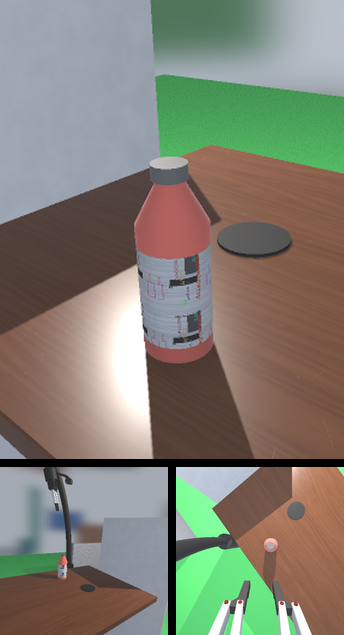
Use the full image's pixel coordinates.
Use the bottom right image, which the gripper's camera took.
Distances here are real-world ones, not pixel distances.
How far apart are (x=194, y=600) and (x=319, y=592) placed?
1.841 m

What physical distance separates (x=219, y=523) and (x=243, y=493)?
1.083m

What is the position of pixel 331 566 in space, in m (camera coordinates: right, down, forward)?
(0.373, 0.082, 0.566)

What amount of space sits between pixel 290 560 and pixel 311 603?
0.856 ft

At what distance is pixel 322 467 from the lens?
535 mm

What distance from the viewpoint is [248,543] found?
0.611m

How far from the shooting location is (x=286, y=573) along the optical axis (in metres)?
0.598

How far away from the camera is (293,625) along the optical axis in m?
1.542

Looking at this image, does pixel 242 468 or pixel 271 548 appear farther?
pixel 242 468

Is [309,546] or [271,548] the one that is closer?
[271,548]

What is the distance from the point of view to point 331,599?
22.81 inches

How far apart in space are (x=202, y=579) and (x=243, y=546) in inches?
54.31

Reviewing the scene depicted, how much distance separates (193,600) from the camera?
5.607 feet

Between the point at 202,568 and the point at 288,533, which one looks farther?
the point at 202,568

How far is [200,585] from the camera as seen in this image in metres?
1.674

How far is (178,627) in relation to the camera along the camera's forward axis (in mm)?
1784

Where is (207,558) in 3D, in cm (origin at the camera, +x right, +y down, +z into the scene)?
(-78.1, 11.4, 162.2)
